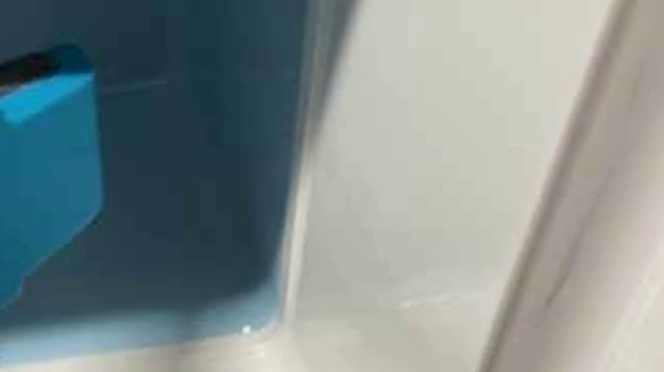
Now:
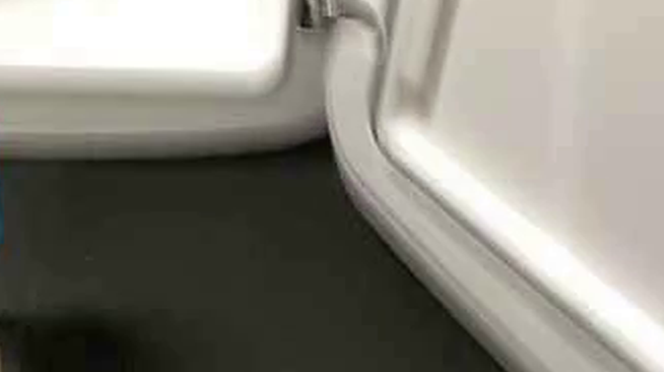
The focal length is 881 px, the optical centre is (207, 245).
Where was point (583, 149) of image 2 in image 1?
out of view
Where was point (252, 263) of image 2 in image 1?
out of view
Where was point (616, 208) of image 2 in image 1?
out of view
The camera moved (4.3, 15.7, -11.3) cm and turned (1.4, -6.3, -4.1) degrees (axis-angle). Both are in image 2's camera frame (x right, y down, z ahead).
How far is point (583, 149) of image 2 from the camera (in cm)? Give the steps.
In image 1: out of view, so can't triangulate
Depth by eye ≈ 19.7 cm
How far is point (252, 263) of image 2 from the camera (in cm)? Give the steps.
In image 1: out of view, so can't triangulate
Depth by eye ≈ 25.7 cm
